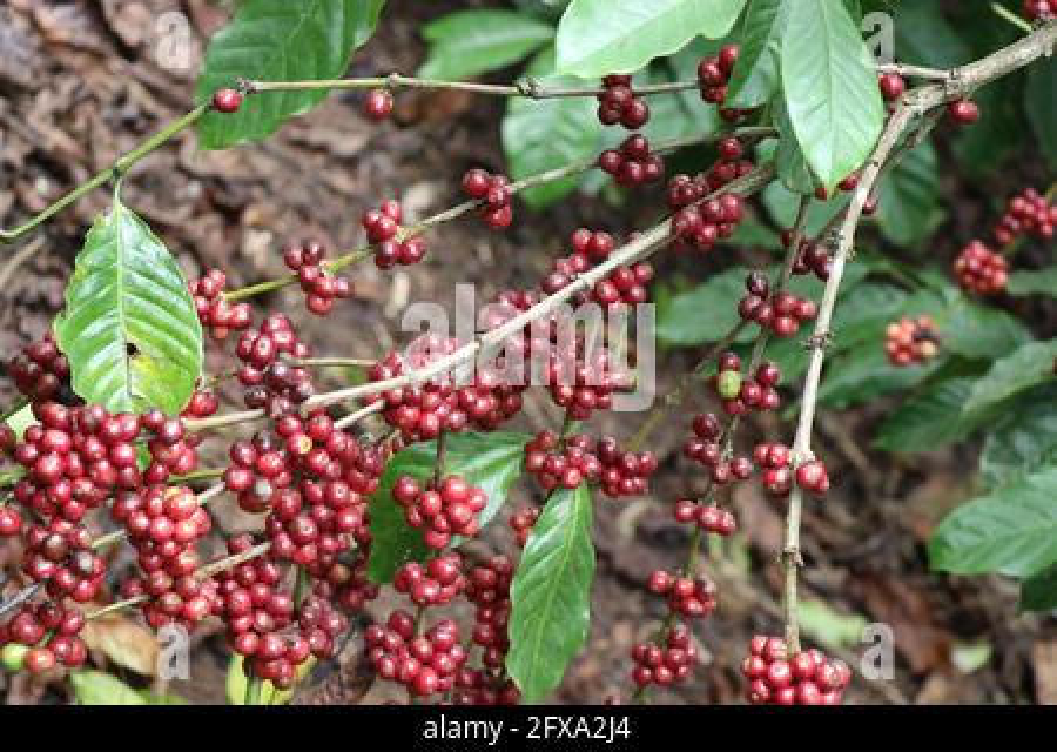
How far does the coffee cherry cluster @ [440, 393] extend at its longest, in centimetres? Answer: 6.9
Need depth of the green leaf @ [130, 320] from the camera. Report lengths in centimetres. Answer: 92.4
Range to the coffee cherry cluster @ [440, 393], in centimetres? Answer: 91.2
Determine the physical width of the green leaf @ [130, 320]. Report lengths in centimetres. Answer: 6.2
